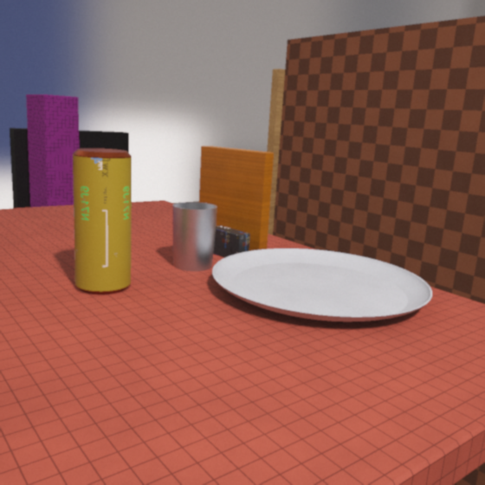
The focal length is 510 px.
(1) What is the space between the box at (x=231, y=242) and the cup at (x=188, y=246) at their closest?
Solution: 3.1cm.
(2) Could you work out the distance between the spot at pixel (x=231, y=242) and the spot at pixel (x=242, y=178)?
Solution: 8.1cm.
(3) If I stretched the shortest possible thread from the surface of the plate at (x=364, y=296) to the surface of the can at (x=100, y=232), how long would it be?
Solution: 8.1cm.
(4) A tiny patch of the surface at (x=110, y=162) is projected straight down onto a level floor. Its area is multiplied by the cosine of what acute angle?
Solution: 89°.
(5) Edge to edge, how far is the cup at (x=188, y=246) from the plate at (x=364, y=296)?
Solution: 1.8cm.
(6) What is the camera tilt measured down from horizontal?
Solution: 14°.
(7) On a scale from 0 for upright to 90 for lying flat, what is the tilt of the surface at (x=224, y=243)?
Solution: 0°.
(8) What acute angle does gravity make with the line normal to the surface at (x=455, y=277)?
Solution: 90°.
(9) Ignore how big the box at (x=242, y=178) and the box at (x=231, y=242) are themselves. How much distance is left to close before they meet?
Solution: 0.8cm.
